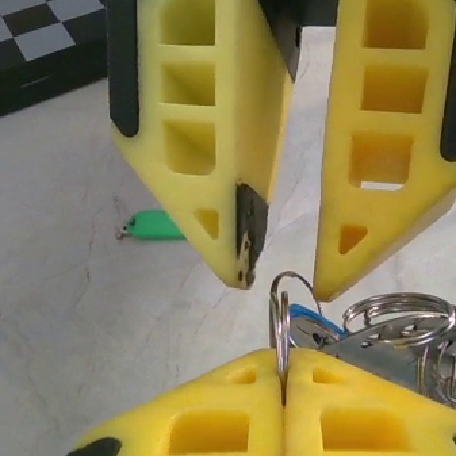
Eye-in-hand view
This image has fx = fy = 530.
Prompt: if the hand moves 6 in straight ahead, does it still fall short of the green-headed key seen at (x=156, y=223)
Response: yes

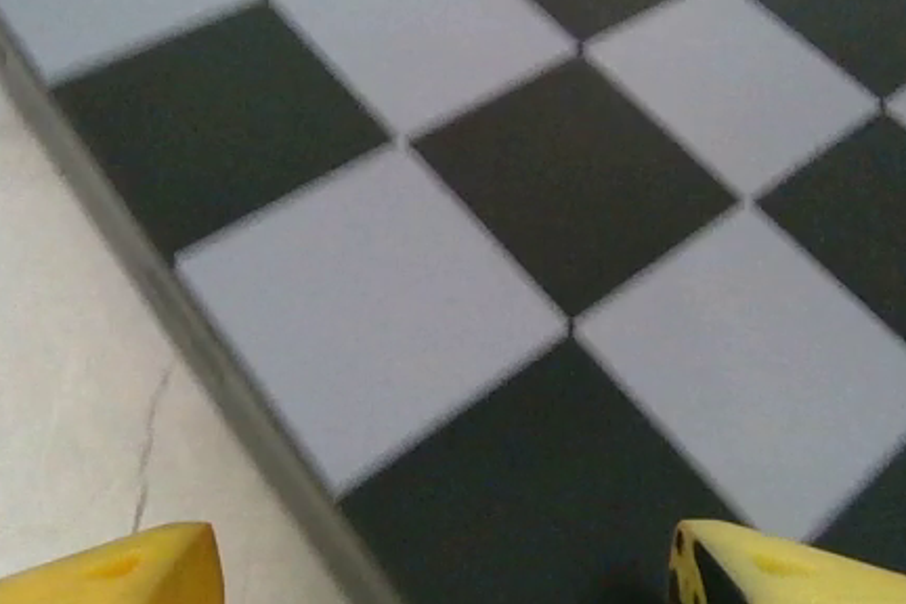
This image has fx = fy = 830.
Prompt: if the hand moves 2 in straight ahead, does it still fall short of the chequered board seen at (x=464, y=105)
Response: yes

